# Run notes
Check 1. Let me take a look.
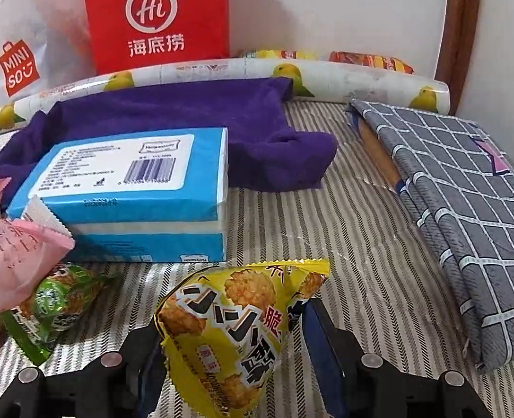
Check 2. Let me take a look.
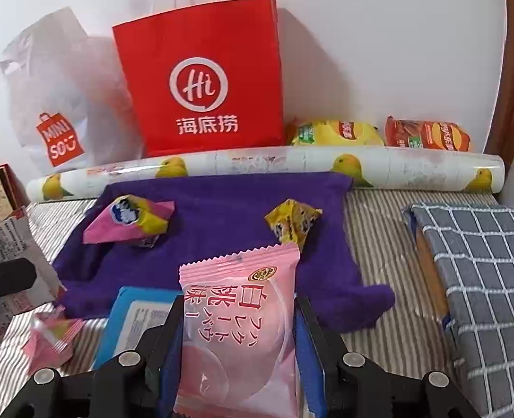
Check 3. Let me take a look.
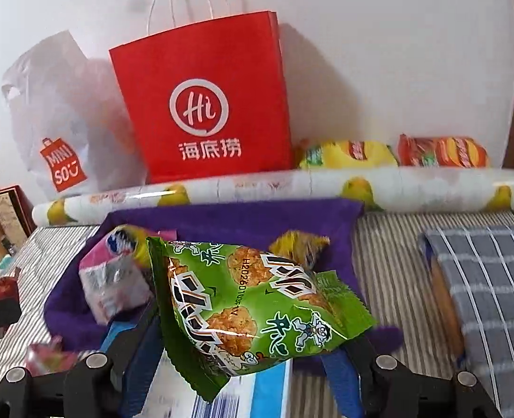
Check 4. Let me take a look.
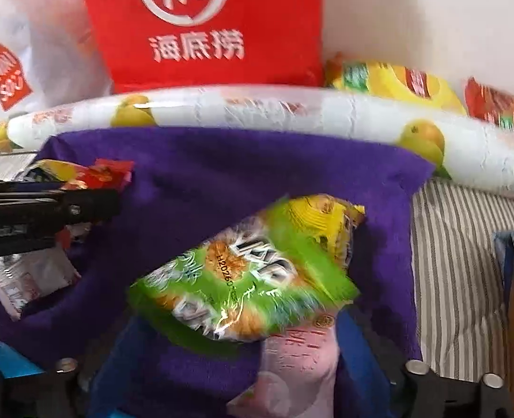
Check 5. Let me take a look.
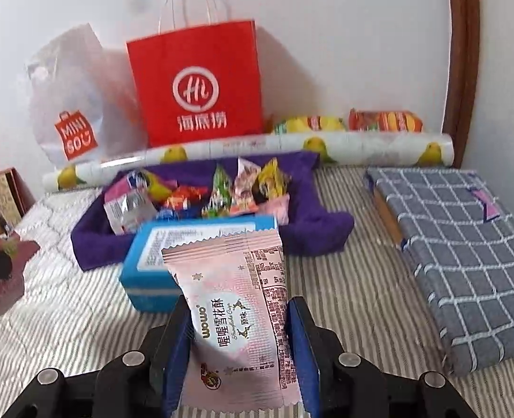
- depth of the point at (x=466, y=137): 57 centimeters
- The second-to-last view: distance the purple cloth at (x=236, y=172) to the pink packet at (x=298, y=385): 16 centimeters
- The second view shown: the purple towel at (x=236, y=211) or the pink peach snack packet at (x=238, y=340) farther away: the purple towel
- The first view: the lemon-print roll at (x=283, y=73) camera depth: 39 centimeters
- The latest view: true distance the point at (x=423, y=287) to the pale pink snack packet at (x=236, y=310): 26 centimeters
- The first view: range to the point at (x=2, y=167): 22 centimeters
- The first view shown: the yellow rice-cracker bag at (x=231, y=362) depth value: 9 centimeters
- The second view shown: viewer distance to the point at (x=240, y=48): 34 centimeters
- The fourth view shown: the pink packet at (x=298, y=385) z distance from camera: 12 centimeters
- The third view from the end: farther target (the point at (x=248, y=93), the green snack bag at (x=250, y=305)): the point at (x=248, y=93)
